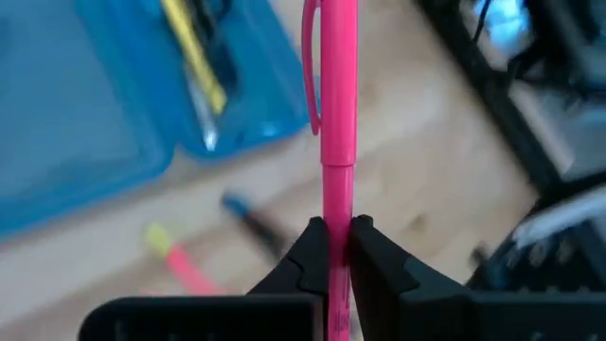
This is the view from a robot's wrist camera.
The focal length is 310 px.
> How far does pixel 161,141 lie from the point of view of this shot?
25.4 centimetres
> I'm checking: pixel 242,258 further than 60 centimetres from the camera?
No
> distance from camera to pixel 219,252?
24.7 centimetres
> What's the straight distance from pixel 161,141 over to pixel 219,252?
10.4 centimetres
